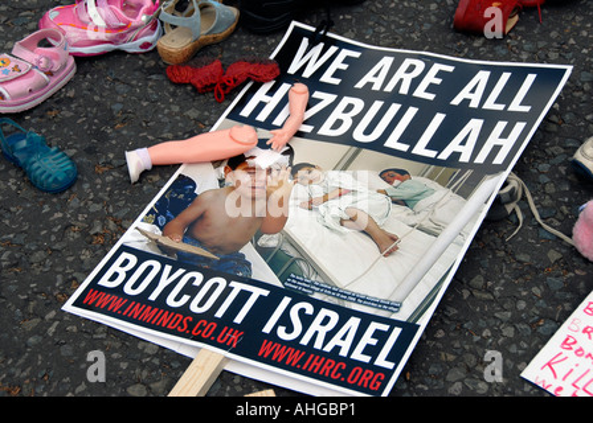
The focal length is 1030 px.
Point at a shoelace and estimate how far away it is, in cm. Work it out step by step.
Pixel: (532, 209)
Opposite edges: (507, 177), (571, 245)
Apparent size = sqrt((571 - 507)**2 + (245 - 177)**2) = 93 px
Real size ~ 11.1 cm
Depth = focal length * real size / apparent size = 1030 * 11.1 / 93 = 122.9 cm
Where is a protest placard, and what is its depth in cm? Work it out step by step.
Pixel: (319, 253)
Opposite edges: (160, 344), (565, 66)
Apparent size = sqrt((565 - 160)**2 + (344 - 66)**2) = 491 px
Real size ~ 57.6 cm
Depth = focal length * real size / apparent size = 1030 * 57.6 / 491 = 120.8 cm
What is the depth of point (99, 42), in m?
1.414
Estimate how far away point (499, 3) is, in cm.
138.2
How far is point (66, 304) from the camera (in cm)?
117.4
